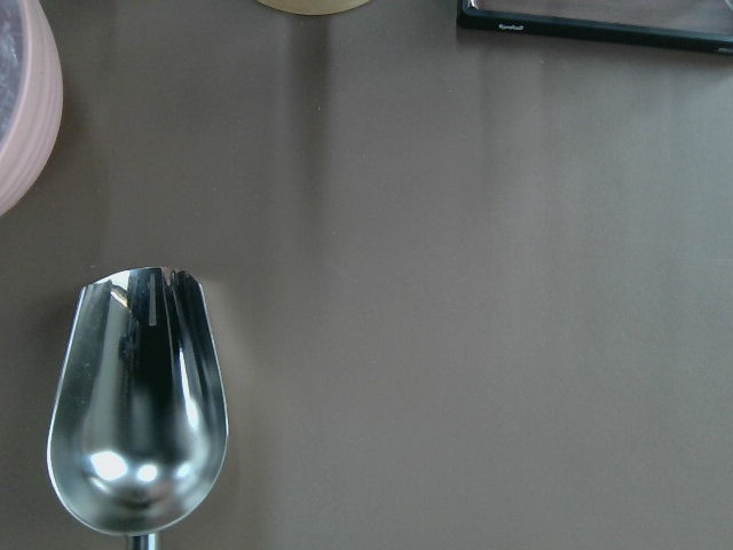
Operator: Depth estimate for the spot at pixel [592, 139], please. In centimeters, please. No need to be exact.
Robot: It's 34 cm away.
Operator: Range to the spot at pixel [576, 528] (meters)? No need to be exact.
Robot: 0.33 m, roughly.
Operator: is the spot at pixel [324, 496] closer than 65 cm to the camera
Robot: Yes
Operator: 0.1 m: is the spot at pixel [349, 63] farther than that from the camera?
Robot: Yes
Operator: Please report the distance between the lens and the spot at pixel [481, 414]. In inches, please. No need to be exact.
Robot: About 13 in from the camera.
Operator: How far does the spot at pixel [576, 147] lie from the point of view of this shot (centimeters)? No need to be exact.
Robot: It's roughly 34 cm from the lens.
